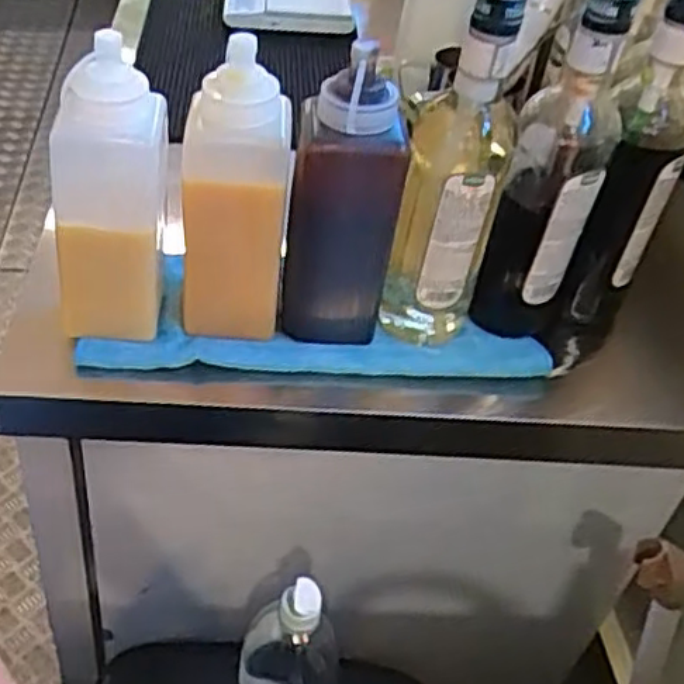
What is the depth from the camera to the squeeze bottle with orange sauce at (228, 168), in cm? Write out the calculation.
Opposite edges: (236, 32), (236, 338)
True span across the line of sight ≈ 23.8 cm
Apparent span = 338 - 32 = 306 px
Focal length ≈ 860 px
Depth = focal length × true span / apparent span = 860 × 23.8 / 306 = 66.9 cm
